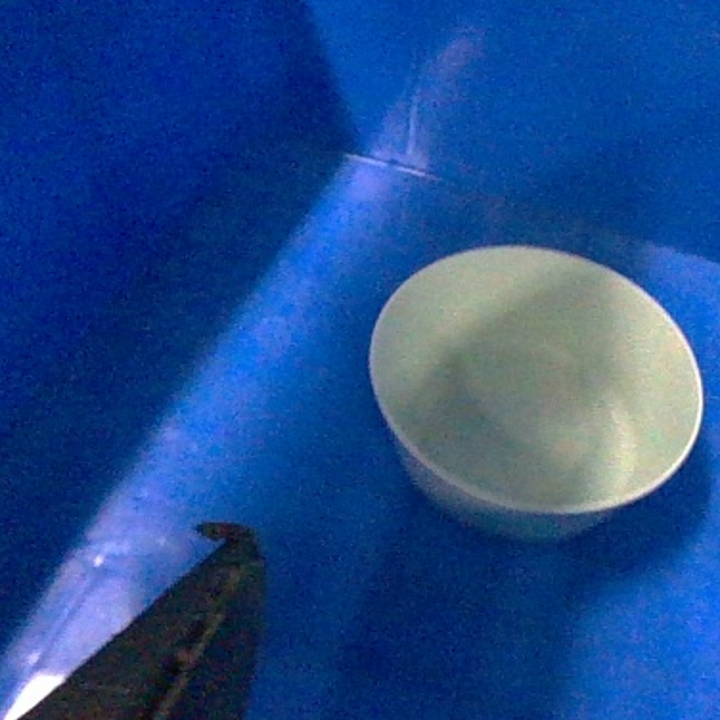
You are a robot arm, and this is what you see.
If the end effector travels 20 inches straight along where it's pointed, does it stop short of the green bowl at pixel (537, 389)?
No.
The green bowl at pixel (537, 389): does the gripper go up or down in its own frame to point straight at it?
It's down in the gripper's frame.
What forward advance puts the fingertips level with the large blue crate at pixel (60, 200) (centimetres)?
Estimated 19.2 centimetres.
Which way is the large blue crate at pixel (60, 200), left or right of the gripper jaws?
That's left.
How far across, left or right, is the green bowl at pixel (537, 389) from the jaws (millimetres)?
My estimate is 21 millimetres right.
